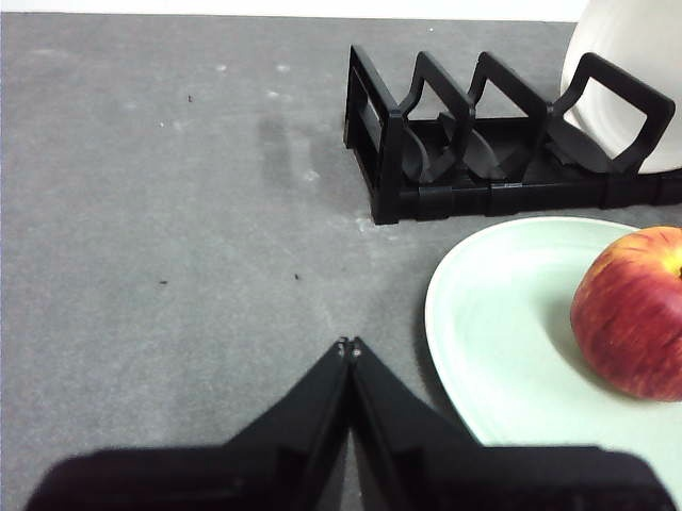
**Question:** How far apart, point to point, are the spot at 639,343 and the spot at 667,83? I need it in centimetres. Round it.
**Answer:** 26

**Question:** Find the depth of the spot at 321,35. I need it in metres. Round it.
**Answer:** 0.61

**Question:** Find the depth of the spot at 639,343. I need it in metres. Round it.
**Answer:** 0.20

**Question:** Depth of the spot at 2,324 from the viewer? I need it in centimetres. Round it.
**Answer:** 24

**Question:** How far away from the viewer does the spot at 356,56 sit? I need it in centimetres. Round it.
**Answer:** 35

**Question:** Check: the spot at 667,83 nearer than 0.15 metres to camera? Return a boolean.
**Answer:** False

